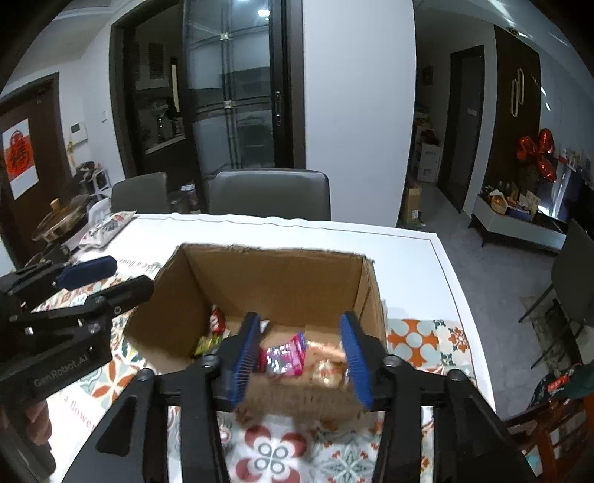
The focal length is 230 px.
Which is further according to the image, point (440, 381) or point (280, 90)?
point (280, 90)

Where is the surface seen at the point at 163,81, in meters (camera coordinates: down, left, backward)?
(-2.086, 1.648, -1.764)

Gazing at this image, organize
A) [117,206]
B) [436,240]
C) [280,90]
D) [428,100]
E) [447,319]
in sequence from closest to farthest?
[447,319]
[436,240]
[117,206]
[280,90]
[428,100]

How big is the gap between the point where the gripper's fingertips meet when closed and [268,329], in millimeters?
224

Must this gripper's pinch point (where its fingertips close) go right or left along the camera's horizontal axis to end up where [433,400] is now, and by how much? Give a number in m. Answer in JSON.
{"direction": "right", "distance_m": 0.049}

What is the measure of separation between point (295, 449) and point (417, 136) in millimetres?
3747

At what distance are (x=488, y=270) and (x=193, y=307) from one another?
2071 millimetres

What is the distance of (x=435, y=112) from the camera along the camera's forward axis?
2504mm

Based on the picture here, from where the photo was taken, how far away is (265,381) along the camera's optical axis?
5.52 inches

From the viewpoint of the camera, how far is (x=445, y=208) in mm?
2313

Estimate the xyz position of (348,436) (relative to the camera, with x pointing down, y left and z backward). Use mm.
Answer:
(220, -58, -211)

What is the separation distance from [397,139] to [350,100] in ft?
1.100

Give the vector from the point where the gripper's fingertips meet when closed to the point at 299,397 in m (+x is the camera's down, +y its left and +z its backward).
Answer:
(0.076, 0.002, -0.028)

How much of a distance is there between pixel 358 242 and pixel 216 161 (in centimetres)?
133.7

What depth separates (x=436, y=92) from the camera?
2333 mm

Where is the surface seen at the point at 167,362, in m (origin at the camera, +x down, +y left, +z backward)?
(0.111, 0.139, -0.190)

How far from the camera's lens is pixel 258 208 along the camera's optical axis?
657mm

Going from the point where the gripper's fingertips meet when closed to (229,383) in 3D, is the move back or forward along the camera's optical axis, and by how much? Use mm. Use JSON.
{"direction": "back", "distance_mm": 59}

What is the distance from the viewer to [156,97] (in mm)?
1878

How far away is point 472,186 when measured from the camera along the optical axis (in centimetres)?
192.3

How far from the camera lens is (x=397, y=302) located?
1.243 feet

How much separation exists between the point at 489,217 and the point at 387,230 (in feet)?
5.997

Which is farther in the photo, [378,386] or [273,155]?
[273,155]

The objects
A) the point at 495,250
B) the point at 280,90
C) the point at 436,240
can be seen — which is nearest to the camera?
the point at 436,240

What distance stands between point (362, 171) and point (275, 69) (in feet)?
2.637

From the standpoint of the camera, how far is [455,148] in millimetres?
2321

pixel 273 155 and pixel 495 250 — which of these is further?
pixel 495 250
